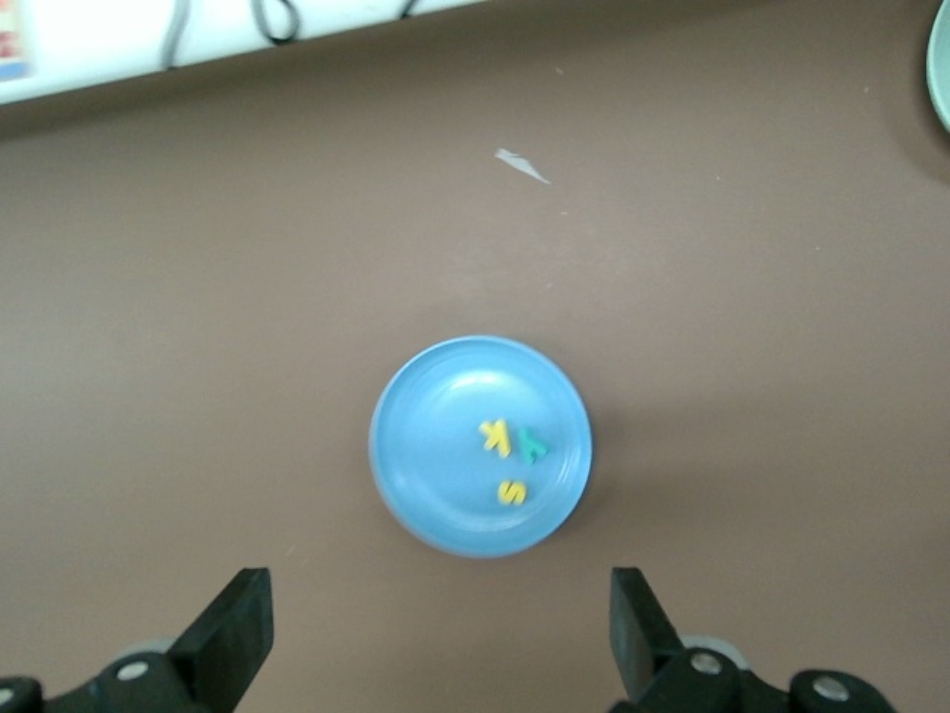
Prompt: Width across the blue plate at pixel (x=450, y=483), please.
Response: 19.7 cm

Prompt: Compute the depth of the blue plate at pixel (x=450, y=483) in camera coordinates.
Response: 52.9 cm

